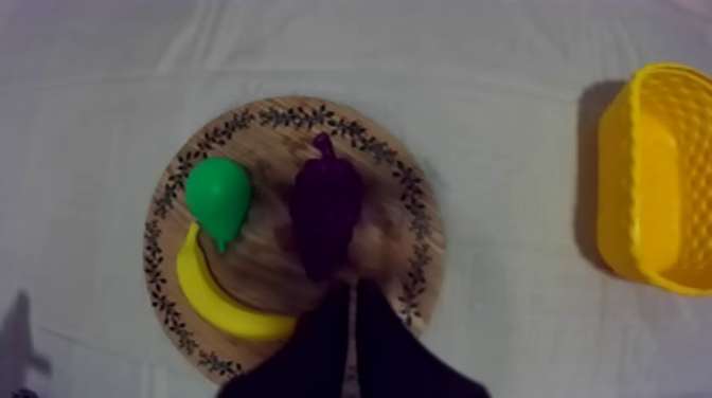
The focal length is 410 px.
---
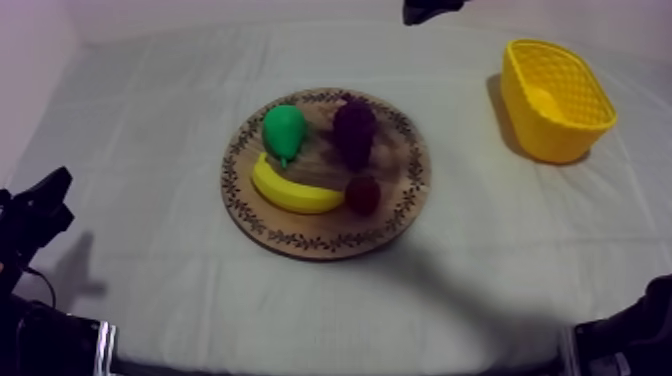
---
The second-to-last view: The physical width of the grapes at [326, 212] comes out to 65 millimetres.
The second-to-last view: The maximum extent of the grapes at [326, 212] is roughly 110 millimetres.
